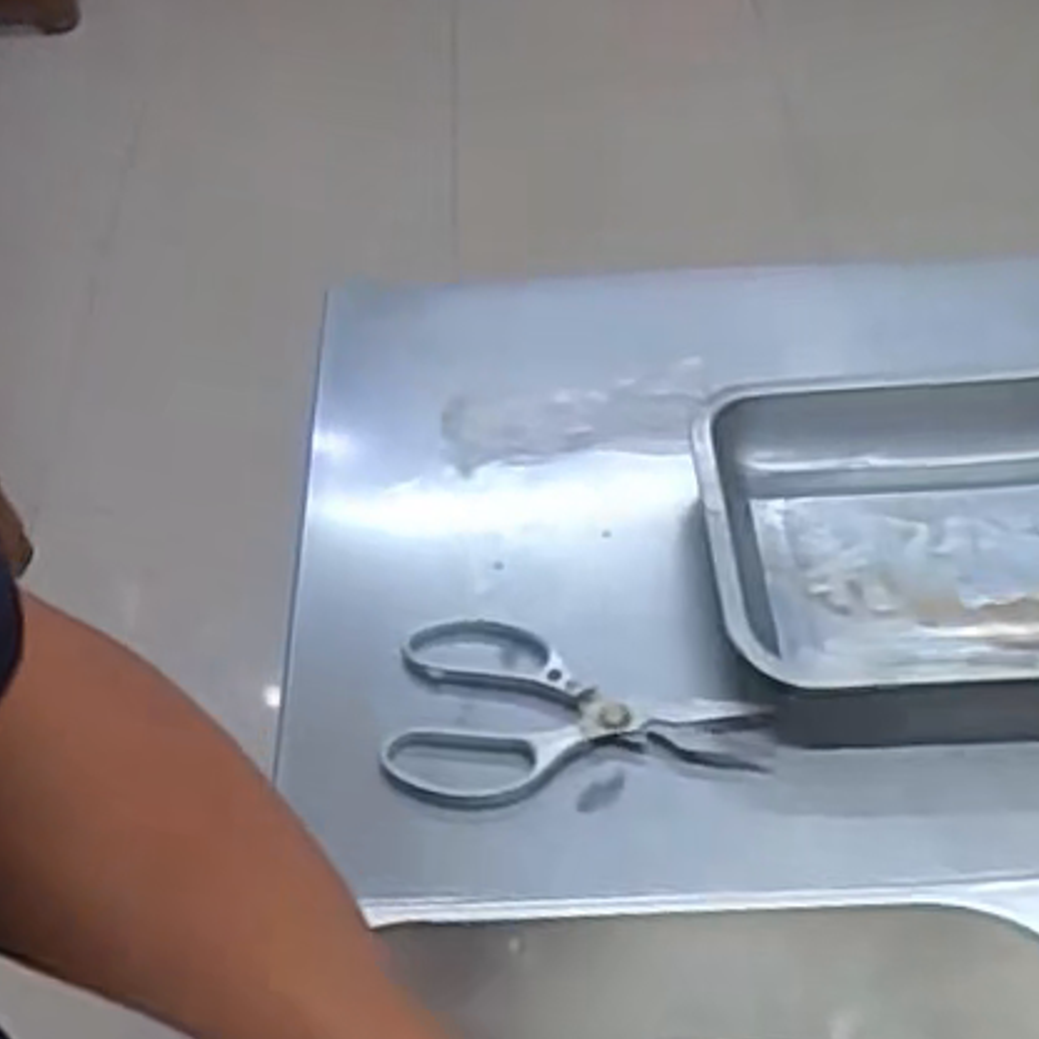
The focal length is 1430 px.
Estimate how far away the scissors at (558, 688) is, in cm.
74.7
